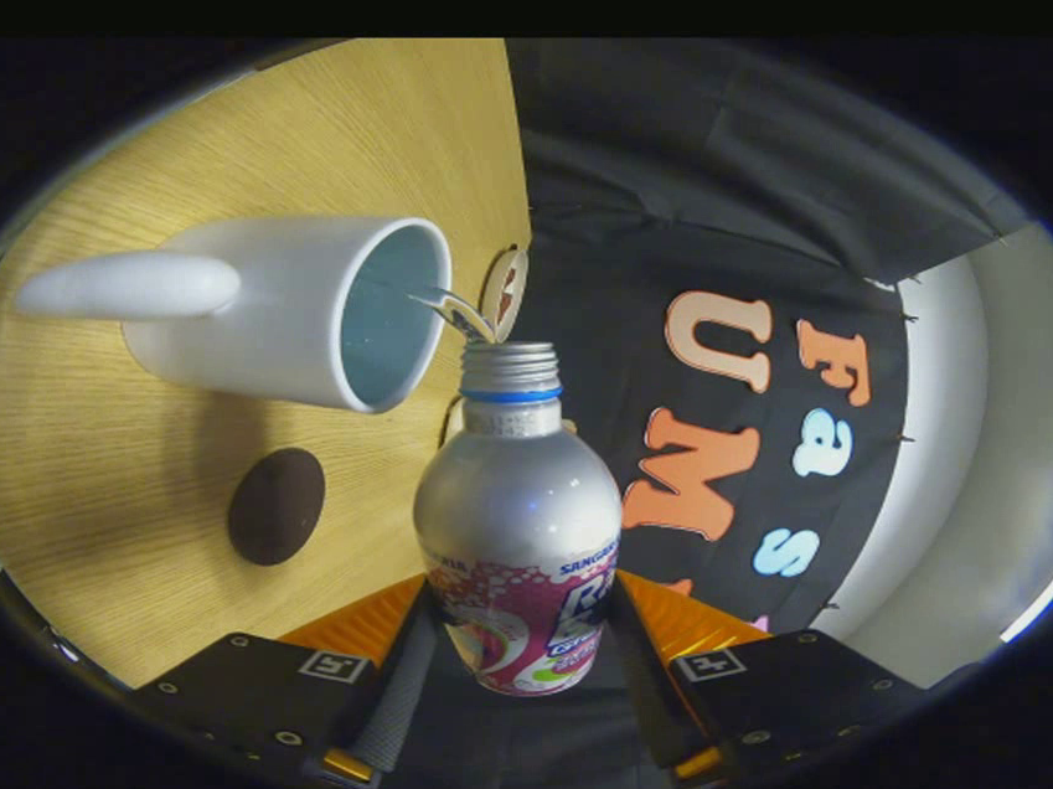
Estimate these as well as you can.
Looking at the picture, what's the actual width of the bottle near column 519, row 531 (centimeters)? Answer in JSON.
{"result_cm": 6.2}

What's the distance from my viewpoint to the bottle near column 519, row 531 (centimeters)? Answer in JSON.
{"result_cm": 10.1}

